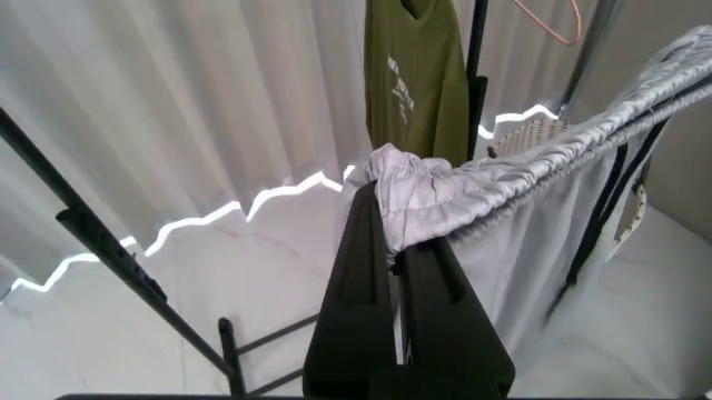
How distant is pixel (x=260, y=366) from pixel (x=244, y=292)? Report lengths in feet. 1 ft
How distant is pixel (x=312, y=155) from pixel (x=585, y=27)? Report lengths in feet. 4 ft
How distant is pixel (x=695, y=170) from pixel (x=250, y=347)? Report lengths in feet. 5 ft
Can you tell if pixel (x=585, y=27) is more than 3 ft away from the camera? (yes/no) Yes
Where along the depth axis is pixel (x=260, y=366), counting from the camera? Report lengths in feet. 4 ft
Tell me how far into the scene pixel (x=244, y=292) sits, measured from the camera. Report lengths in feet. 4 ft
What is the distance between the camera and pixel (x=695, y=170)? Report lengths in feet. 4 ft
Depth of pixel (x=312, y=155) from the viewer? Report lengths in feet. 5 ft
